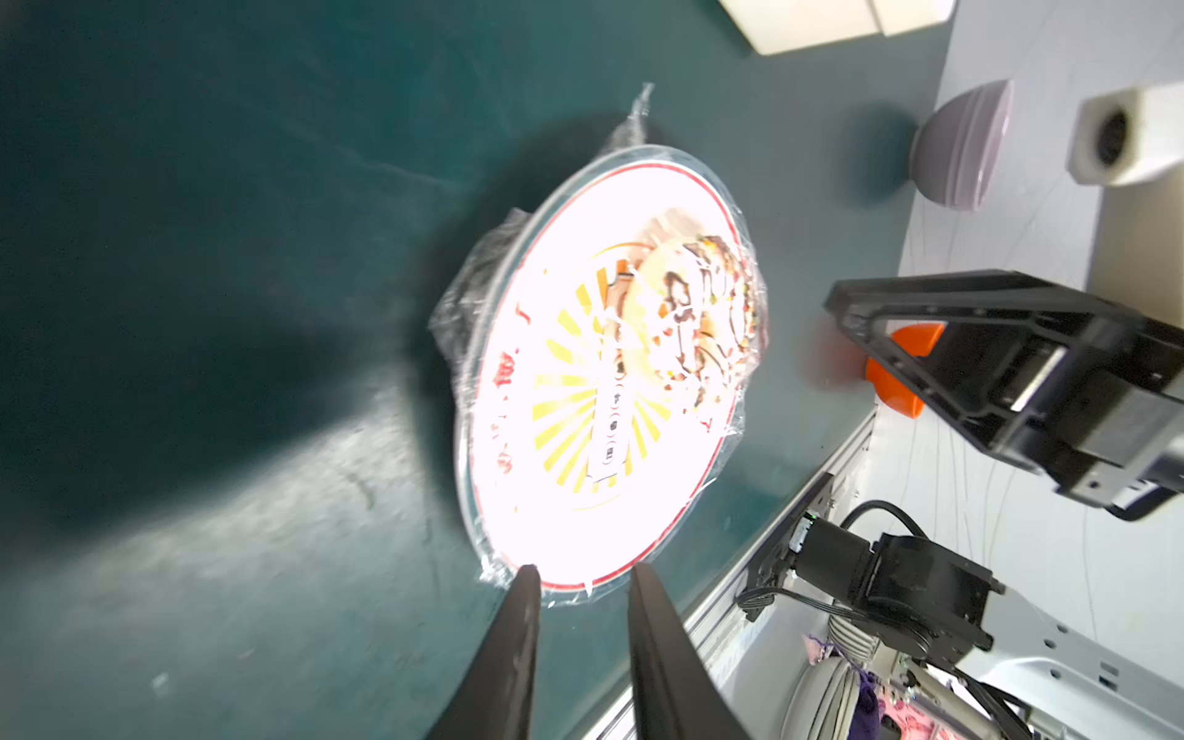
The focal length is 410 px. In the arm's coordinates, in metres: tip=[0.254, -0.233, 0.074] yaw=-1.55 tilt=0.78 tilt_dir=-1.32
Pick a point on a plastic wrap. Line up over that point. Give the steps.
Plastic wrap: at (618, 281)
Going straight down, the gripper lands at: (482, 501)
Offset right in the image ≈ 0.067 m
Offset up in the image ≈ 0.056 m
Image right, in the arm's axes = (cos(yaw), sin(yaw)) = (cos(-1.55), sin(-1.55)) = (0.021, -1.000)
Image up, in the arm's axes = (-sin(yaw), cos(yaw)) = (1.000, 0.021)
Move = offset right × image right + offset up × image up = 0.067 × (0.021, -1.000) + 0.056 × (1.000, 0.021) = (0.057, -0.066) m
New position = tip + move = (0.254, -0.233) + (0.057, -0.066) = (0.311, -0.299) m
Distance to move = √(0.057² + (-0.066)²) = 0.087 m
Already lined up (within 0.02 m)? 0.087 ≥ 0.02, so no
